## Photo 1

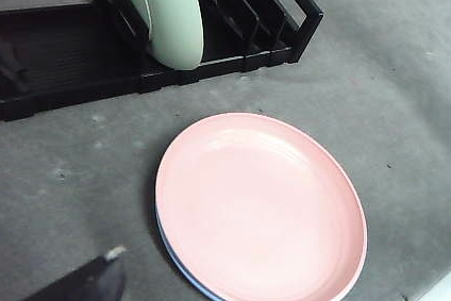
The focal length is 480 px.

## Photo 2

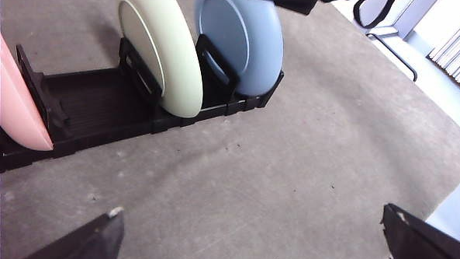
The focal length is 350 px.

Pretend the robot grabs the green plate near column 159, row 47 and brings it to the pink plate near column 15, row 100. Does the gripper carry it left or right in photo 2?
Left.
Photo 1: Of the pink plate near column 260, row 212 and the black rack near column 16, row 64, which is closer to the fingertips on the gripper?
The pink plate.
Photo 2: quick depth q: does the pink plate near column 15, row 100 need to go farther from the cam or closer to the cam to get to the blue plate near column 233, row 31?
Farther.
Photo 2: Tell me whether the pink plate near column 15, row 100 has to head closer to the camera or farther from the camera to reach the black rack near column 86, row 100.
Farther.
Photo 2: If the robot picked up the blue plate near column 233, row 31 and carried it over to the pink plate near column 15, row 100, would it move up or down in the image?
Down.
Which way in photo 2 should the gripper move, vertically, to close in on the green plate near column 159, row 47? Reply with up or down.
Up.
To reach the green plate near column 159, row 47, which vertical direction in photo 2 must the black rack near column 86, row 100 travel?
Up.
